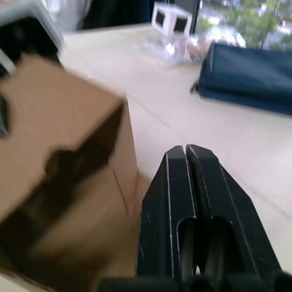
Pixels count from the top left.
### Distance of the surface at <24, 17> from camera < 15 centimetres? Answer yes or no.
no

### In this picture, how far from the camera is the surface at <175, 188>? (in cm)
6.8 centimetres

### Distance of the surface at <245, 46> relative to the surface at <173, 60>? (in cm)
15.3 centimetres

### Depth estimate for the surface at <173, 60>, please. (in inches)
20.0 inches

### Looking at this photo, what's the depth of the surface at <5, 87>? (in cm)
16.7 centimetres

